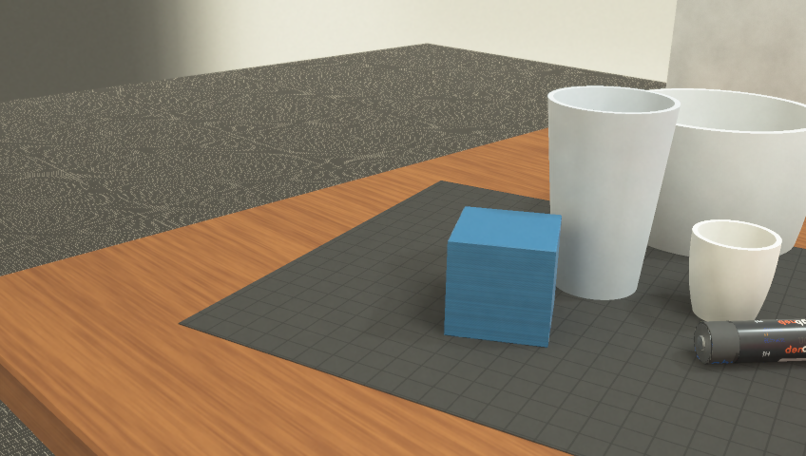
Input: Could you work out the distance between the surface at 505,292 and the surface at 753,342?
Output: 12.2 cm.
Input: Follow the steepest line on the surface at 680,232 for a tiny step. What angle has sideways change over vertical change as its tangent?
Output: 8 deg.
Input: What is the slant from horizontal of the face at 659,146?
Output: 84 deg.
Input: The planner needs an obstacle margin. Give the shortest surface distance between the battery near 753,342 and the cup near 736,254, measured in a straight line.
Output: 2.1 cm.
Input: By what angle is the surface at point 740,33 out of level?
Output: 90 deg.
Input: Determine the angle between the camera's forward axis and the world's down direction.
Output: 69 deg.
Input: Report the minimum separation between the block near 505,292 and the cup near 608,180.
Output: 1.2 cm.
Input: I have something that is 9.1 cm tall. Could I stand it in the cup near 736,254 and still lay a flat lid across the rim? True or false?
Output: False.
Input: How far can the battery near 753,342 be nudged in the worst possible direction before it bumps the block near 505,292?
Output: 7.2 cm.
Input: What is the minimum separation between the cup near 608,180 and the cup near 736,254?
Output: 2.3 cm.
